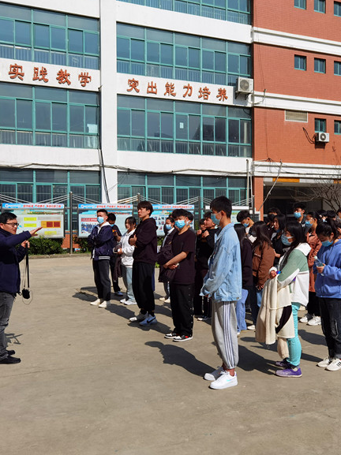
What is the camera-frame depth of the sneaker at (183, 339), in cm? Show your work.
Opposite edges: (172, 339), (192, 338)
Actual size across the view ~ 25.7 cm
Size in pixels = sqrt((192 - 172)**2 + (339 - 338)**2) = 20 px
Focal length ~ 490 px
Distance = focal length * actual size / size in pixels = 490 * 25.7 / 20 = 629.6 cm
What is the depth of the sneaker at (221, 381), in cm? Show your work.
Opposite edges: (209, 385), (237, 377)
Actual size across the view ~ 27.6 cm
Size in pixels = sqrt((237 - 209)**2 + (385 - 377)**2) = 29 px
Distance = focal length * actual size / size in pixels = 490 * 27.6 / 29 = 466.3 cm
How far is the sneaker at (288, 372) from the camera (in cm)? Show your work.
Opposite edges: (275, 372), (301, 372)
Actual size across the view ~ 26.0 cm
Size in pixels = 301 - 275 = 26 px
Distance = focal length * actual size / size in pixels = 490 * 26.0 / 26 = 490.0 cm
